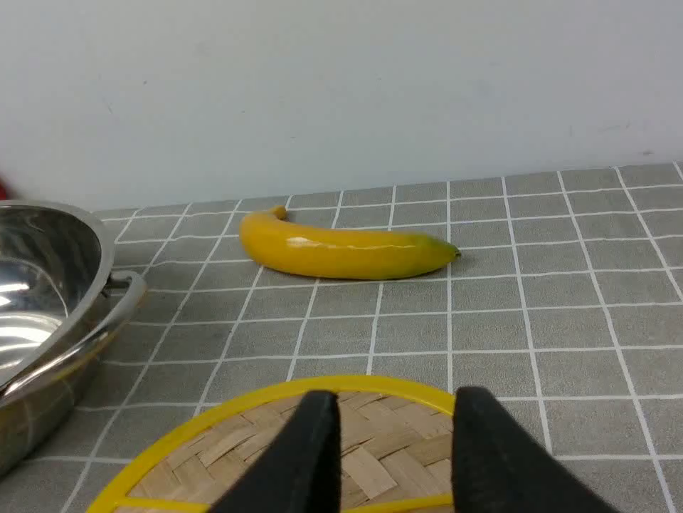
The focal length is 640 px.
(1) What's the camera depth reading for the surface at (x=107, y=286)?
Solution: That's 13.9 inches.
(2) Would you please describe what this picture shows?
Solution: A robot gripper's dark fingers are seen above a yellow-rimmed woven item on a grey surface with a white grid pattern, with a yellow banana further back and a shiny metal bowl or pot on the left.
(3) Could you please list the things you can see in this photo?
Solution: Banana, metal bowl with handle, yellow-rimmed woven item, grey checked surface, gripper fingers
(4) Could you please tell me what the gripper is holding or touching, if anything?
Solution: It doesn't appear to be holding anything
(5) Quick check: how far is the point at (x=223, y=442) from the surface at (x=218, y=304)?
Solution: I'd say 6.3 inches.
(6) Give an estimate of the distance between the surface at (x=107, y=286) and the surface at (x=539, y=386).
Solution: roughly 9.3 inches
